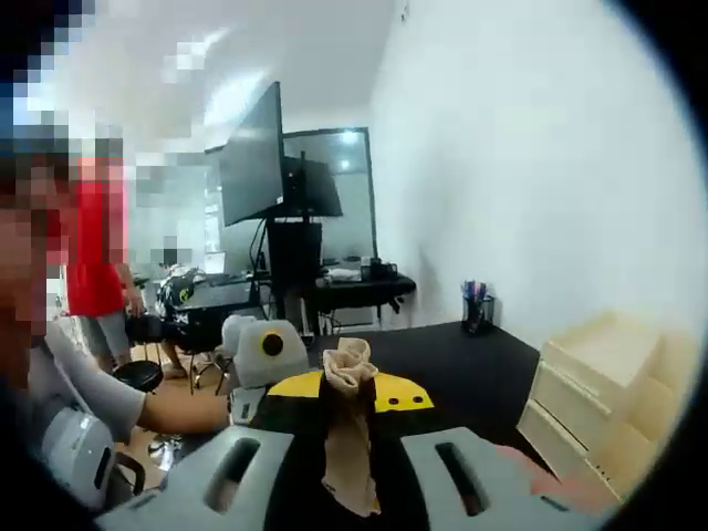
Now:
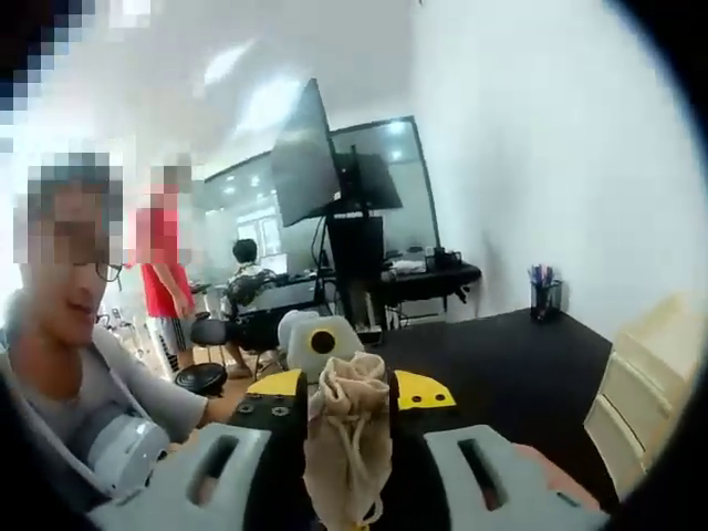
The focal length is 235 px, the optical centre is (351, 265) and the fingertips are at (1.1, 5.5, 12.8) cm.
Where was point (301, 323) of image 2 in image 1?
[250, 325]
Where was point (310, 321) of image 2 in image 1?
[258, 323]
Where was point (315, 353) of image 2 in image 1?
[266, 355]
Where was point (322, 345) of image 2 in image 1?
[272, 348]
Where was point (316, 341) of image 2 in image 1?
[267, 343]
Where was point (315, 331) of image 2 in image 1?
[267, 333]
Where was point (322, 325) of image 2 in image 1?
[271, 328]
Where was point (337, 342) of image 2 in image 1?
[285, 345]
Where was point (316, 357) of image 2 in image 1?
[266, 360]
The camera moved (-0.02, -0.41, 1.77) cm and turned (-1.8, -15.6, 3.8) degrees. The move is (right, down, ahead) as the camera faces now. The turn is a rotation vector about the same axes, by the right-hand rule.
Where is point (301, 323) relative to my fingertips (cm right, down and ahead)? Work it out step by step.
Match in image 1: (250, 325)
Lens distortion: too large to triangulate
Depth ≈ 21.3 cm
Right of the camera ≈ -4.7 cm
Down from the camera ≈ 5.5 cm
Offset = (right, down, depth) - fingertips = (-4.7, 5.5, 21.3) - (1.1, 5.5, 12.8) = (-5.8, 0.0, 8.5) cm
Between the fingers? no
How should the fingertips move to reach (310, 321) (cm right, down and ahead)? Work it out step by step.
Match in image 1: (258, 323)
Lens distortion: too large to triangulate
Depth ≈ 21.4 cm
Right of the camera ≈ -3.9 cm
Down from the camera ≈ 5.3 cm
Offset = (right, down, depth) - fingertips = (-3.9, 5.3, 21.4) - (1.1, 5.5, 12.8) = (-5.0, -0.2, 8.6) cm
Between the fingers? no
